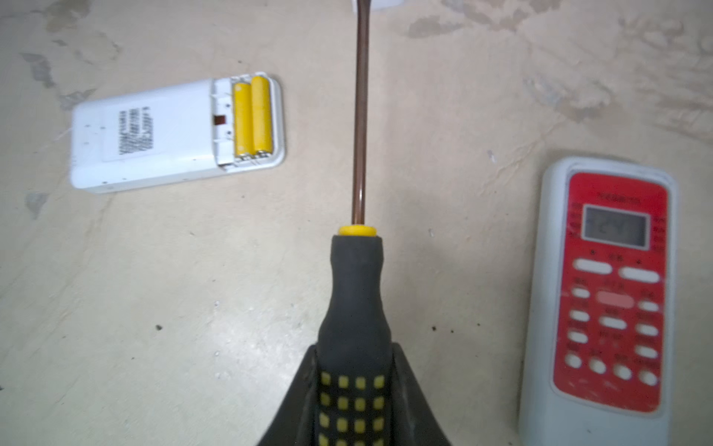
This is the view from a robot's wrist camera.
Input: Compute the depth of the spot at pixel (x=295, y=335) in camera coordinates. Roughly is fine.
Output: 14 cm
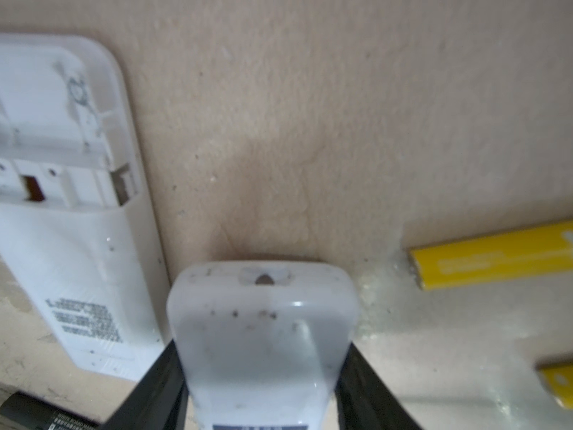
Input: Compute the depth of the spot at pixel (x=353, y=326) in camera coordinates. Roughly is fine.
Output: 7 cm
